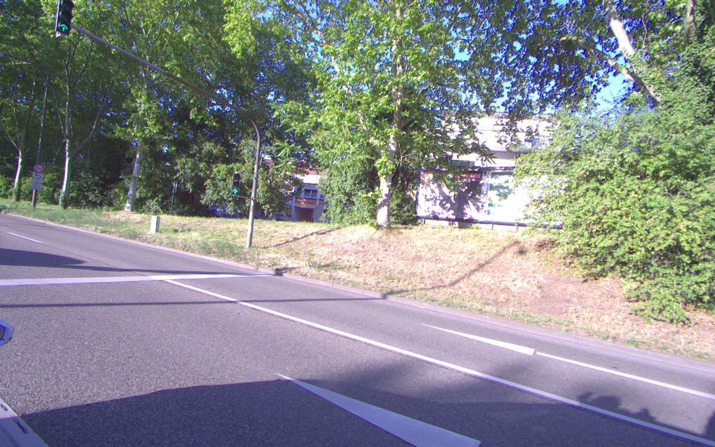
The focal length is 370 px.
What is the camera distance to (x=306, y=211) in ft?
197

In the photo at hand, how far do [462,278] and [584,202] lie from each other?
4001 millimetres

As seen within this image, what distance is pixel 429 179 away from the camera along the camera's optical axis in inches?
835

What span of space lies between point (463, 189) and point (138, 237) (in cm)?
1615

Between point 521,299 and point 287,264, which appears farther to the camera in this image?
point 287,264

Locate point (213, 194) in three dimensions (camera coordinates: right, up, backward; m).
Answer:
(-10.88, 2.79, -27.48)

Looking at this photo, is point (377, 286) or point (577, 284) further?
point (577, 284)

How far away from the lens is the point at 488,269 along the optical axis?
12.3m

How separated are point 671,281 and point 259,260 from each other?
37.2ft

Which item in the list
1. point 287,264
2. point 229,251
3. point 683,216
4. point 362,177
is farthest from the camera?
point 362,177

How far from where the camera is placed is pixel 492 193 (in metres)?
19.3

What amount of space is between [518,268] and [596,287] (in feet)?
7.29

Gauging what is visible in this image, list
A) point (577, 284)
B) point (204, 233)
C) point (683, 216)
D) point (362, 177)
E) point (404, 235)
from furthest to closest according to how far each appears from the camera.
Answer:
point (362, 177) → point (204, 233) → point (404, 235) → point (577, 284) → point (683, 216)

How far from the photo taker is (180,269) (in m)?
10.0

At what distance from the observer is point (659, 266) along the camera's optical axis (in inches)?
416

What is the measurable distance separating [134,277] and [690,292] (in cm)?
1227

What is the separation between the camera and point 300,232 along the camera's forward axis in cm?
1736

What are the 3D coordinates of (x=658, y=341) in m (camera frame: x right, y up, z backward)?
(6.00, -2.07, -7.36)

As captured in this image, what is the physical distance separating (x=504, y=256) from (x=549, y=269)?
1612 millimetres

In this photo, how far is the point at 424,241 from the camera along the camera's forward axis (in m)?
14.9

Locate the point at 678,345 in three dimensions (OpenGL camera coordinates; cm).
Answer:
(614, -207, -708)

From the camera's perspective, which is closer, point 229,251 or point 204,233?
point 229,251

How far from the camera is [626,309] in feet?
30.3
